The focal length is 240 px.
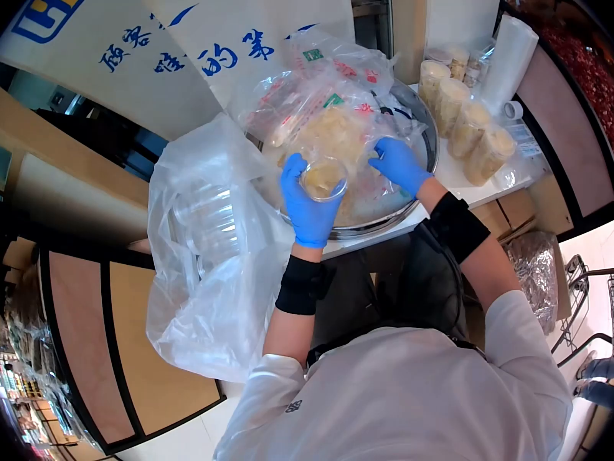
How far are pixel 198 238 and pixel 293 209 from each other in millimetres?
285

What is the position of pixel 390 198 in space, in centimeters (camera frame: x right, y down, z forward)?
(18.5, -7.1, 49.8)

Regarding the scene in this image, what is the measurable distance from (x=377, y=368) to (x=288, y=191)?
28.6cm

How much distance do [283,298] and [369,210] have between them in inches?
10.26

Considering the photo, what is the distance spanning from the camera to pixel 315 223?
0.37 meters

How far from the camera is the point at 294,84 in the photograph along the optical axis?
0.54 meters

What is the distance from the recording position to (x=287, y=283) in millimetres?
399

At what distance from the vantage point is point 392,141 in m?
0.41

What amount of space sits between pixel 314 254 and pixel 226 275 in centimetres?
14.7

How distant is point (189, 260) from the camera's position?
1.600ft

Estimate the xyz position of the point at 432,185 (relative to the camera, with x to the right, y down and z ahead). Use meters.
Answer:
(0.209, -0.074, 0.346)

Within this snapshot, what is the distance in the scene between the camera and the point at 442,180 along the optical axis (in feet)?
1.56

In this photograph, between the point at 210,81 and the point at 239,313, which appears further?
the point at 210,81

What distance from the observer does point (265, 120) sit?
1.800 ft

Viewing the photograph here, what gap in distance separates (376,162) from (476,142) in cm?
24.5

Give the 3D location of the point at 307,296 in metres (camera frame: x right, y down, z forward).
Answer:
(0.001, 0.109, 0.383)

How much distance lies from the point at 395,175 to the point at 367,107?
0.27 m

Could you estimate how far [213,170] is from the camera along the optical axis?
392 mm

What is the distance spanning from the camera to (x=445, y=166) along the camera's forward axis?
0.48 m
